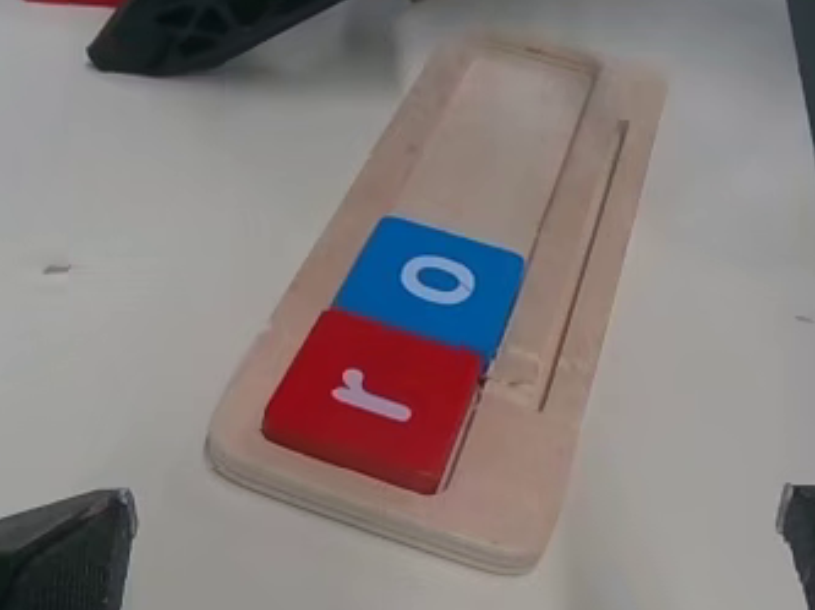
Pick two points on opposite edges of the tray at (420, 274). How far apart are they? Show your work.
Real size ≈ 5.7 cm
Endpoints: (319, 242), (603, 332)
Size in pixels = √((603 - 319)² + (332 - 242)²) = 298 px
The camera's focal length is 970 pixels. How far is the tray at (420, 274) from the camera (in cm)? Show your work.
Distance from the camera = focal length · real size / size in pixels = 970 · 5.7 / 298 = 18.6 cm
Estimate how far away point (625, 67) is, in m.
0.25
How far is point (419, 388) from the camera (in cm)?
15.8
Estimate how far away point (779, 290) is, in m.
0.21
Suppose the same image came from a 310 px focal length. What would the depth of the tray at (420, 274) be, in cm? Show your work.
Distance from the camera = focal length · real size / size in pixels = 310 · 5.7 / 298 = 5.9 cm
